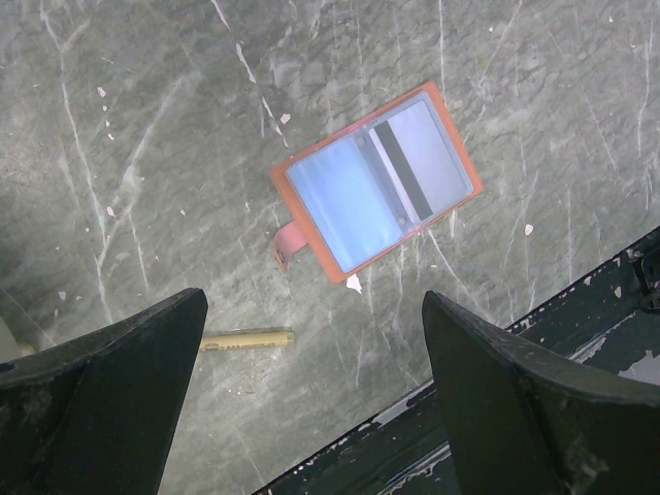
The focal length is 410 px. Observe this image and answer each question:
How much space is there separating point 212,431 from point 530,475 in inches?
11.57

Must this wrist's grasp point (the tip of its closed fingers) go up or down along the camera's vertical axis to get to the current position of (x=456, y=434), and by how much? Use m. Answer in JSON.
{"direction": "down", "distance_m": 0.032}

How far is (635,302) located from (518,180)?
0.19 metres

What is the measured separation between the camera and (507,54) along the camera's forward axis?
0.36 meters

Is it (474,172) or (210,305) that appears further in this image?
(474,172)

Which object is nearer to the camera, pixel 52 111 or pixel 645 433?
pixel 645 433

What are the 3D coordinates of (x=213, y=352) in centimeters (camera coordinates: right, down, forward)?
(-8.9, 7.9, 31.2)

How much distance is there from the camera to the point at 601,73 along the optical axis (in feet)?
1.26

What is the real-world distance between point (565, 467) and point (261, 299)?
27.0cm

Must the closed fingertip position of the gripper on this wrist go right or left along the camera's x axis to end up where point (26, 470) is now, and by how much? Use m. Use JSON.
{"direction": "left", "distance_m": 0.051}

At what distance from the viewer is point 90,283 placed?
0.936ft

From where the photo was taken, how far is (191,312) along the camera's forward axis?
135 mm

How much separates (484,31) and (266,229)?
25.6 cm

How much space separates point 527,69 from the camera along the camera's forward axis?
364 mm

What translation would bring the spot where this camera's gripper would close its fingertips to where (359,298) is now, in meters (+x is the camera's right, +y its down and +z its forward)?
(0.024, 0.022, 0.190)

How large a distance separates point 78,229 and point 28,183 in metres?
0.04

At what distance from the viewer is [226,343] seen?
0.30 metres

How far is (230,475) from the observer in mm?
323

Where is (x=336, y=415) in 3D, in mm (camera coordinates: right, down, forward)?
(6, 140, 342)

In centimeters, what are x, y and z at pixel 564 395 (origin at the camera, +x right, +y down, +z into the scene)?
(3.6, 2.2, 6.1)

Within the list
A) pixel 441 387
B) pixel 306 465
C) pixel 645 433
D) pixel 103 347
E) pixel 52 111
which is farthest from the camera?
pixel 306 465

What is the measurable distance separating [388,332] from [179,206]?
7.78 inches

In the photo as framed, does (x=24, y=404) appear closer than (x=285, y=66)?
Yes

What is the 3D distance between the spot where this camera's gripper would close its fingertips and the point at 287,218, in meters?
0.18

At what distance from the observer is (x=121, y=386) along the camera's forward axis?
9.1 cm

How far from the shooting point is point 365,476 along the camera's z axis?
35.1cm

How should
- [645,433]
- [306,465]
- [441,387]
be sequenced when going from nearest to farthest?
[645,433] → [441,387] → [306,465]
